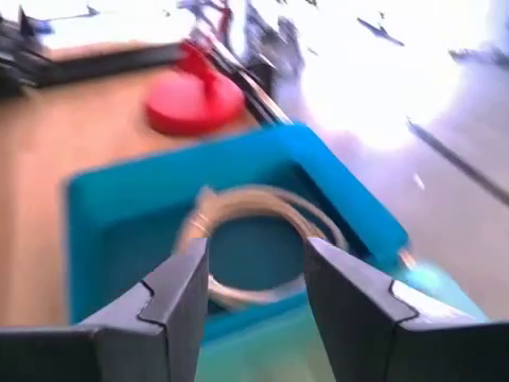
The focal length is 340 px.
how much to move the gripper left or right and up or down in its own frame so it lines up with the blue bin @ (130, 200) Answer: left 114 millimeters, down 81 millimeters
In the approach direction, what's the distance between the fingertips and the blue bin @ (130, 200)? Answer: approx. 240 millimeters
